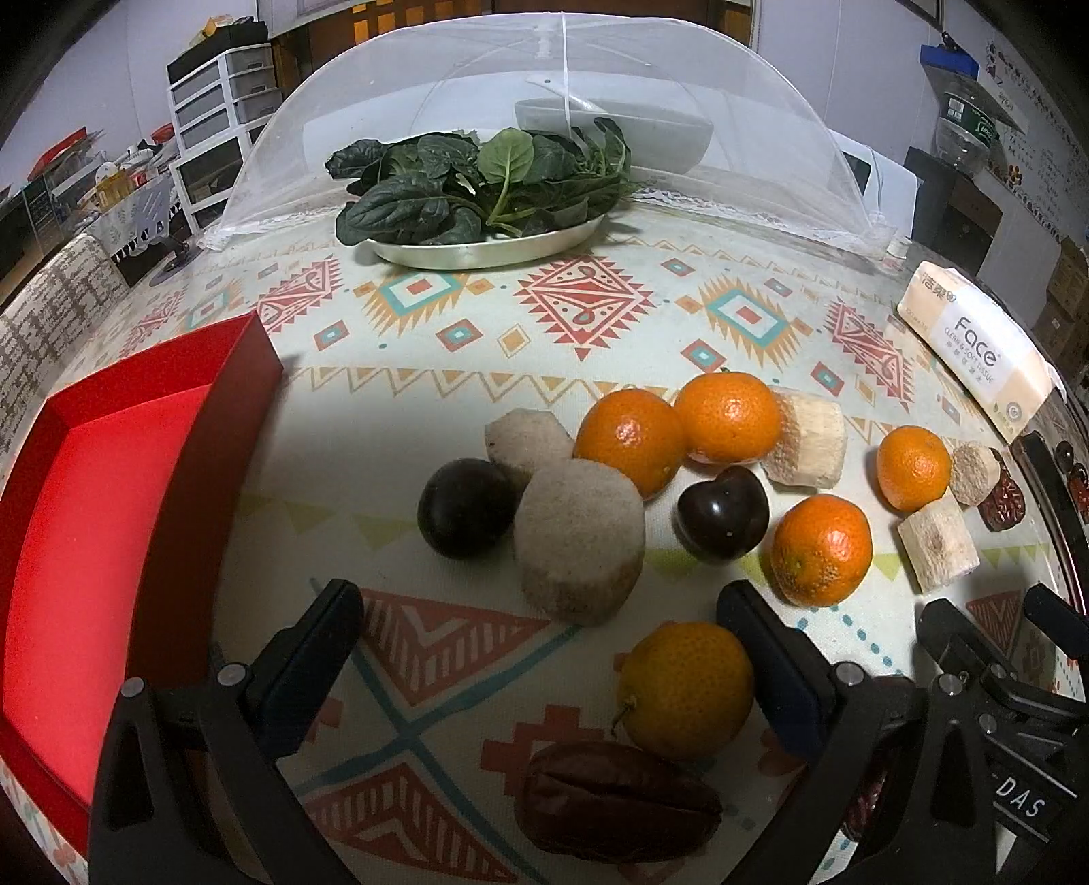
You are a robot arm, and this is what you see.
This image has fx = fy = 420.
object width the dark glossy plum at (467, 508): 1.1 inches.
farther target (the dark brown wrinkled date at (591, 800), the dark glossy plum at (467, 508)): The dark glossy plum.
